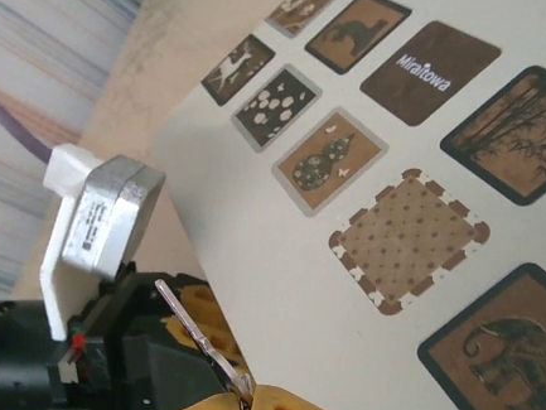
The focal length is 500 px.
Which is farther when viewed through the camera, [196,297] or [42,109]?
[42,109]

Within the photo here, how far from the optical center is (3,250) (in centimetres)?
67.6

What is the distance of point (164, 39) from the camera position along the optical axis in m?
0.61

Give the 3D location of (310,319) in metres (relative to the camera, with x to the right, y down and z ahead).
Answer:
(0.013, 0.039, 0.168)

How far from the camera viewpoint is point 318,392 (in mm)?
156

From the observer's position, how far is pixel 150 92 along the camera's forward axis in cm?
57.9

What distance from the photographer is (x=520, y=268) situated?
0.14 metres

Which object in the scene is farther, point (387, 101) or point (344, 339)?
point (387, 101)

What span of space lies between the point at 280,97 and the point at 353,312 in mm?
114

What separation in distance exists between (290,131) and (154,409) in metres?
0.13

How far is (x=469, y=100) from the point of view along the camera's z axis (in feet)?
0.56

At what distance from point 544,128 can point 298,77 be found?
0.11 meters

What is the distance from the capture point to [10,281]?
2.244 feet

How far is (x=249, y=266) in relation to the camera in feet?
0.64

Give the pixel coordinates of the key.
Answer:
(203, 341)

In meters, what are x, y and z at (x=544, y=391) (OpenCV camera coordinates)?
(0.066, 0.046, 0.122)
